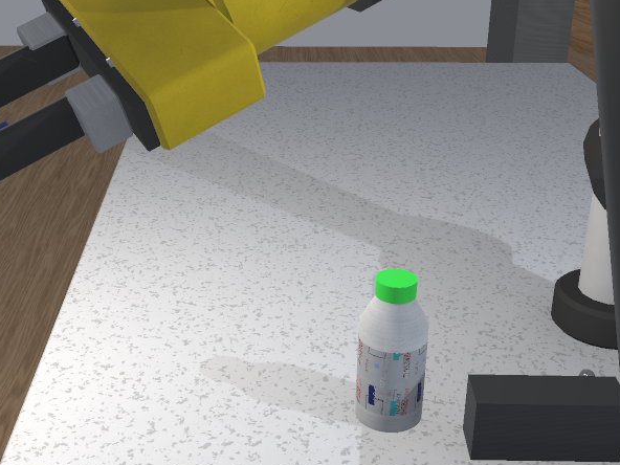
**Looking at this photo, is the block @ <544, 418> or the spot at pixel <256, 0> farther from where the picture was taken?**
the block @ <544, 418>

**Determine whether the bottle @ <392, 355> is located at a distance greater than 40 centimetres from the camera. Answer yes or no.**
yes

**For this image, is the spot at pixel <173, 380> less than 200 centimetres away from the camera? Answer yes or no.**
yes

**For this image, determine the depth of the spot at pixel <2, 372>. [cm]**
199.6 centimetres

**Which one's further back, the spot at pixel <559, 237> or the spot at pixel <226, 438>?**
the spot at pixel <559, 237>

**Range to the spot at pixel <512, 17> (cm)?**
276.8 centimetres

